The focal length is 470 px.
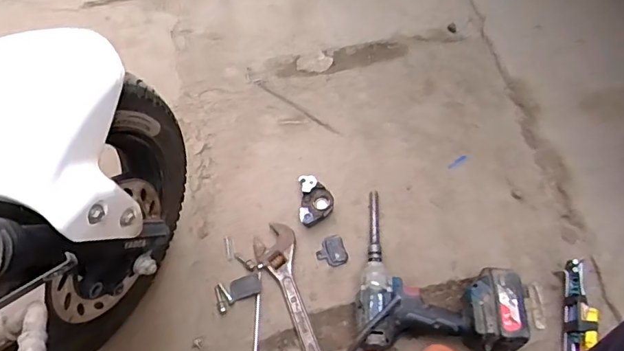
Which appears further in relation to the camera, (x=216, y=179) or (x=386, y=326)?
(x=216, y=179)

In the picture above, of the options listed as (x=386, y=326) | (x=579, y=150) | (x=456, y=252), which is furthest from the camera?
(x=579, y=150)

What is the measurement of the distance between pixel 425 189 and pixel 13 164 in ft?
2.075

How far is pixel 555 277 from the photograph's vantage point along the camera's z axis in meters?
0.767

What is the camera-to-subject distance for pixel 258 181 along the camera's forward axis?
0.840m

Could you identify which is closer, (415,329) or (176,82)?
(415,329)

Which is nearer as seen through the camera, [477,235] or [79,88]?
[79,88]

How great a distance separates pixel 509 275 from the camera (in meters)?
0.696

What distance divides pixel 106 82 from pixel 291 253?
0.411 meters

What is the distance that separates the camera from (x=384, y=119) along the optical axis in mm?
890

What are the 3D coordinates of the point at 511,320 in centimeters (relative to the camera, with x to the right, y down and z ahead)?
(28.3, 20.5, 66.6)

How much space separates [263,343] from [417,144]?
1.427ft

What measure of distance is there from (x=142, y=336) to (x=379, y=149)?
0.505m

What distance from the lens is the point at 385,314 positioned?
682 millimetres

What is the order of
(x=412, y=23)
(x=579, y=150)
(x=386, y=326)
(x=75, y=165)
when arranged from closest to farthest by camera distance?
(x=75, y=165) → (x=386, y=326) → (x=579, y=150) → (x=412, y=23)

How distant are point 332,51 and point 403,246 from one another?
43.2 centimetres

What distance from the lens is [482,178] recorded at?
829 mm

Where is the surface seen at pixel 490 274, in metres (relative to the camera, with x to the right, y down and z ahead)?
(0.269, 0.149, 0.709)

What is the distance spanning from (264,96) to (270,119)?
5.6 cm

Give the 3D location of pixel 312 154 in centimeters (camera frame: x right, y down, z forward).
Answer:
(0.0, -3.9, 85.9)

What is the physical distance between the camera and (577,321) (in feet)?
2.266

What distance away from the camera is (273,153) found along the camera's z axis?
863 mm

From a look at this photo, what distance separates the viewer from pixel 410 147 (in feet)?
2.829
